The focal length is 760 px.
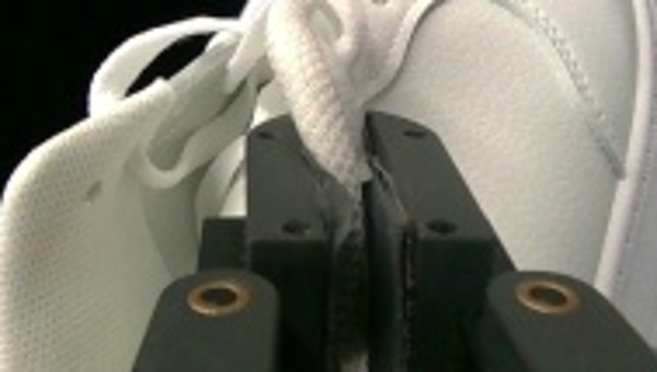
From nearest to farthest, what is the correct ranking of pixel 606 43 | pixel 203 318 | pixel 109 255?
pixel 203 318 → pixel 109 255 → pixel 606 43

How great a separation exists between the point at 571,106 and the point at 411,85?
0.102 feet

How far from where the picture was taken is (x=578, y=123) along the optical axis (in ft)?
0.480

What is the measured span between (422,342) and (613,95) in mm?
87

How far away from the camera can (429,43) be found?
0.527ft

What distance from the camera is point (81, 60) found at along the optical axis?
49.38 inches

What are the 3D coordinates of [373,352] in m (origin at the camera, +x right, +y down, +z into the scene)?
(0.005, 0.019, 0.090)

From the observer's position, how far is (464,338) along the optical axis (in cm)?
7.9

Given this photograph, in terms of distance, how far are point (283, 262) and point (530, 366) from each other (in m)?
0.028

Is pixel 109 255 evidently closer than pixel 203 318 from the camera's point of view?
No

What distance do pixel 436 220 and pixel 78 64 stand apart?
1266 mm

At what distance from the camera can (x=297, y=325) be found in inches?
3.21

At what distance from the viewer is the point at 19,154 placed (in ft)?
4.008

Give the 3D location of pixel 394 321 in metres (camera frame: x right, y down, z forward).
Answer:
(0.007, 0.014, 0.083)

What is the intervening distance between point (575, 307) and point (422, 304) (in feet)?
0.050

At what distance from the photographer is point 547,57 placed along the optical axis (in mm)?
153

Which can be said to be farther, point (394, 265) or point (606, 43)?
point (606, 43)

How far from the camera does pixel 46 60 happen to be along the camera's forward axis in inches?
47.94

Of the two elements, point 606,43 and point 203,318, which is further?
point 606,43

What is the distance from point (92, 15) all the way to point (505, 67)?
120.8cm

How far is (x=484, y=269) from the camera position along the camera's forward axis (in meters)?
0.079

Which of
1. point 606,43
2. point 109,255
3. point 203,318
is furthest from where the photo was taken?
point 606,43

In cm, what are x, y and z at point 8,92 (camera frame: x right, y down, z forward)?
(-52.4, -15.3, 119.2)
